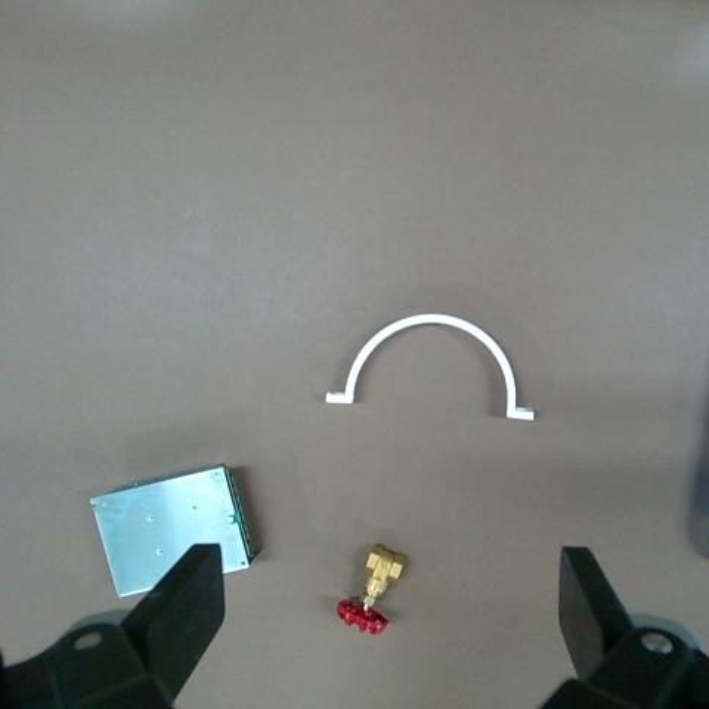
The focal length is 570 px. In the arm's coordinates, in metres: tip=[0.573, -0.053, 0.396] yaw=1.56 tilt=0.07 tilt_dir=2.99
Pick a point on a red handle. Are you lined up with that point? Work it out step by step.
Red handle: pixel (362, 616)
Spot straight below the gripper: (413, 418)
Error right in the image: about -0.052 m
Error up in the image: about -0.186 m
Image right, in the arm's axes = (cos(yaw), sin(yaw)) = (cos(1.56), sin(1.56)) = (0.011, 1.000)
Image up, in the arm's axes = (-sin(yaw), cos(yaw)) = (-1.000, 0.011)
Move = error right * image right + error up * image up = -0.052 * (0.011, 1.000) + (-0.186) * (-1.000, 0.011) = (0.185, -0.054) m
Target = tip + move = (0.573, -0.053) + (0.185, -0.054) = (0.758, -0.107) m
Distance to move = sqrt(0.185^2 + (-0.054)^2) = 0.193 m
Lined up (within 0.02 m)? 0.193 >= 0.02, so no
